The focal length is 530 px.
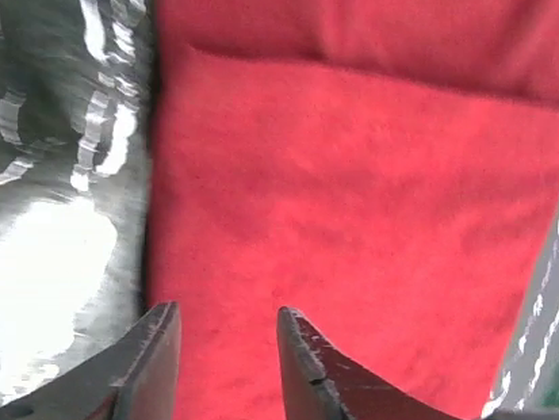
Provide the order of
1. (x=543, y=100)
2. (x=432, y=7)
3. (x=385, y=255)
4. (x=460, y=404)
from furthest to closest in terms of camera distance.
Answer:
(x=460, y=404)
(x=543, y=100)
(x=385, y=255)
(x=432, y=7)

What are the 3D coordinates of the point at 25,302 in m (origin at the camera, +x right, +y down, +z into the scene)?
(-0.097, 0.035, 0.193)

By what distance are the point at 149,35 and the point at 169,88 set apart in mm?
19

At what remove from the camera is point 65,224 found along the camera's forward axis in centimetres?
19.3

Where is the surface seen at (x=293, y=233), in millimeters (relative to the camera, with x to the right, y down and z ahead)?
(6, 11, 236)

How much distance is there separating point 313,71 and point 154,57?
6.4cm

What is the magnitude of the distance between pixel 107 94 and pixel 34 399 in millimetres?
135

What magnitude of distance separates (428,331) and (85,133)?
237 millimetres

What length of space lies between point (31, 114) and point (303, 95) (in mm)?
104

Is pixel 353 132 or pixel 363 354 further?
pixel 363 354

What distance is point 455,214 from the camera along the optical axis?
0.303m

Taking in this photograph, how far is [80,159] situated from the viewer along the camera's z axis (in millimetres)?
189

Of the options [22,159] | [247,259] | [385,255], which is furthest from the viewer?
[385,255]

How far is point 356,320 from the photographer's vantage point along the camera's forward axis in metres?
0.287

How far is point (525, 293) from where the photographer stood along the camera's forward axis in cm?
36.7

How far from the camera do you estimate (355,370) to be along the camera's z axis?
9.7cm

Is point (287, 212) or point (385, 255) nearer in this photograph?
point (287, 212)

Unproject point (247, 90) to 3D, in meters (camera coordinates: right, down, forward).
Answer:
(-0.013, -0.045, 0.204)

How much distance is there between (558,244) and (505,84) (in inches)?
5.97

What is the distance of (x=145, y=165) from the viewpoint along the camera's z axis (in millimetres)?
204

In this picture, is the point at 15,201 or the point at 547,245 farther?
the point at 547,245

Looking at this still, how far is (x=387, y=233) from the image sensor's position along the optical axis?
11.01 inches

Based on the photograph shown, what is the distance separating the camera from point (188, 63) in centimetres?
19.3
